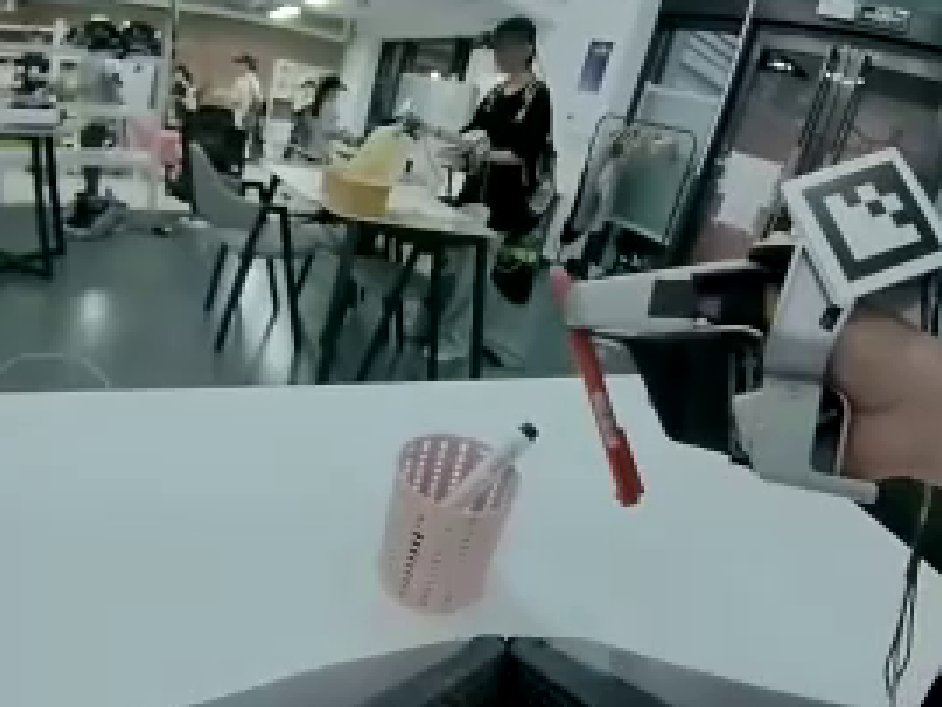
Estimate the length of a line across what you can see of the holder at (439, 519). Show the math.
Actual size ≈ 12.9 cm
Opposite edges: (413, 607), (470, 438)
Size in the image = sqrt((470 - 413)^2 + (607 - 438)^2) = 178 px
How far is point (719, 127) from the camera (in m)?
3.748
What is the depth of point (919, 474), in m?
0.214
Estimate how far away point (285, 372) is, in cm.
206.6
